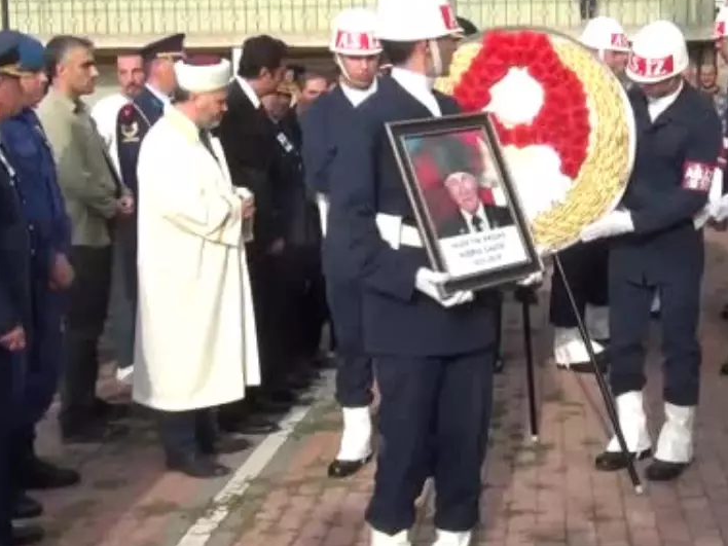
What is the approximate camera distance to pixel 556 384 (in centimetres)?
998

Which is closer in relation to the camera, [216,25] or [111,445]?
[111,445]

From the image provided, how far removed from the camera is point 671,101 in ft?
24.0

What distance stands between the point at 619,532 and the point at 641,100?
6.46 ft

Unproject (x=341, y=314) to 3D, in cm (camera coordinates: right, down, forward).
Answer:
(-10, 19, 764)

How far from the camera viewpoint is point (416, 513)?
6804mm

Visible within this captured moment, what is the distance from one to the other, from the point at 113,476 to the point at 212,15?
50.4 feet

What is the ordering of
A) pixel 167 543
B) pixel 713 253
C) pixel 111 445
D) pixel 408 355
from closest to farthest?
pixel 408 355
pixel 167 543
pixel 111 445
pixel 713 253

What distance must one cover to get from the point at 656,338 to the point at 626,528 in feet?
14.2

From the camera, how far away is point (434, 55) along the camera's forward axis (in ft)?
18.3

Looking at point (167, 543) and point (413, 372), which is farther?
point (167, 543)

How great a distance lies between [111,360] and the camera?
11.0 metres

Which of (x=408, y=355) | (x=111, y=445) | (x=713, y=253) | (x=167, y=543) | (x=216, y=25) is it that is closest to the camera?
(x=408, y=355)

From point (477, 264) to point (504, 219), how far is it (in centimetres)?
27

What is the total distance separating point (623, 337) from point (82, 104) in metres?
3.25

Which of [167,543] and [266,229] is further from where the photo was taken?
[266,229]

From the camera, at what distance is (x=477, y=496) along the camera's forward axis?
5.78m

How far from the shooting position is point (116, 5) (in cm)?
2290

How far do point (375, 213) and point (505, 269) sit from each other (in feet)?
1.56

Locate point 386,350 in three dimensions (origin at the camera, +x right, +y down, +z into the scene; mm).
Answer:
(74, 256, 5552)

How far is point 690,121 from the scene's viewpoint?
7.24 m

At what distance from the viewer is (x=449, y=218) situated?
5.44 metres

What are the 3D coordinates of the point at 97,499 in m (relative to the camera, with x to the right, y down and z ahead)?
(-1.21, 1.03, 7.66)
